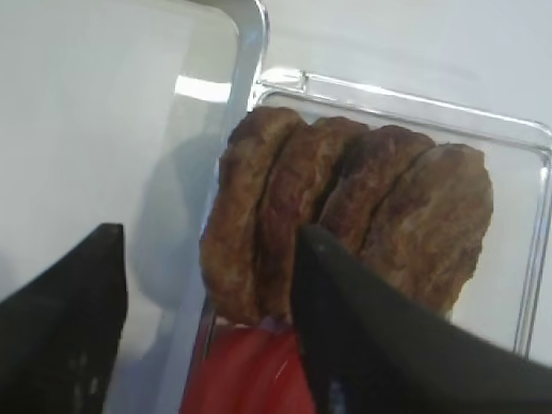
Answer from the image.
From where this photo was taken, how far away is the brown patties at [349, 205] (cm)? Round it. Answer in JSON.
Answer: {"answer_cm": 20}
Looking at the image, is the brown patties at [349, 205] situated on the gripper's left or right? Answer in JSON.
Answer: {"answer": "right"}
